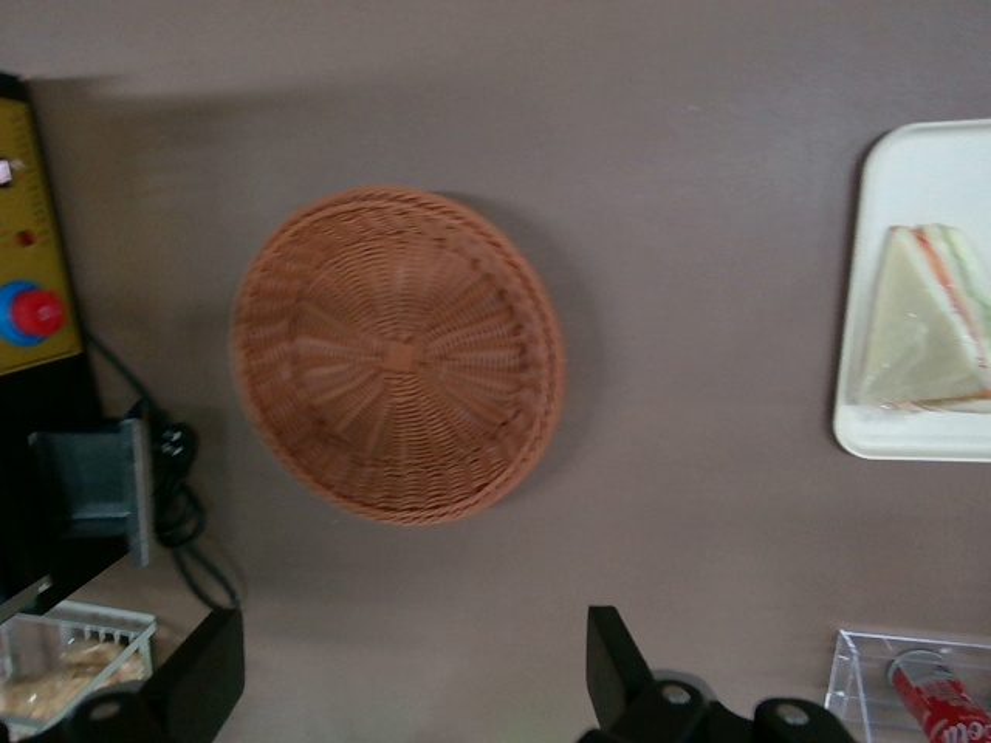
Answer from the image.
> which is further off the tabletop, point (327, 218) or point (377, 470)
point (327, 218)
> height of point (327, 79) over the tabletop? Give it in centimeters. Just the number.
0.0
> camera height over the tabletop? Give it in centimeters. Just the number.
52.3
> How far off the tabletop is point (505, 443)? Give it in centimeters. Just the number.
3.4
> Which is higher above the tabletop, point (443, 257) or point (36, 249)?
point (36, 249)
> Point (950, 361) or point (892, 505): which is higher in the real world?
point (950, 361)
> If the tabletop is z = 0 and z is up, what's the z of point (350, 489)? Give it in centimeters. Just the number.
4.1
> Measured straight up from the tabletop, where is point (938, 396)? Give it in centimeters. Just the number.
2.1
